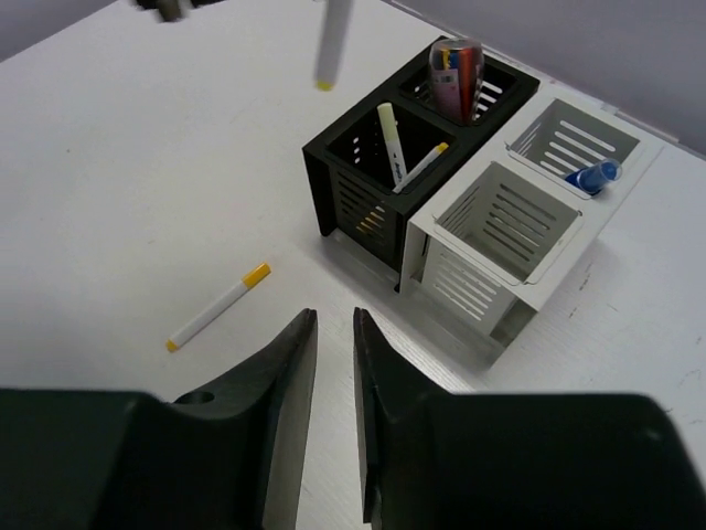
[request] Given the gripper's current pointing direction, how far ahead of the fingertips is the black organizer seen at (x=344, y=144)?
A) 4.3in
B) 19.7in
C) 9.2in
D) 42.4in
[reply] C
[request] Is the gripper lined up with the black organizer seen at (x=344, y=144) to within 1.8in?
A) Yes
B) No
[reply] B
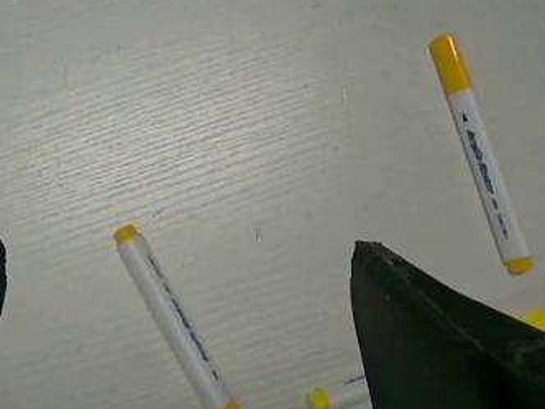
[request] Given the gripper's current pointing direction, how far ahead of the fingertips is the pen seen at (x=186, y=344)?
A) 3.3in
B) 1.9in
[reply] B
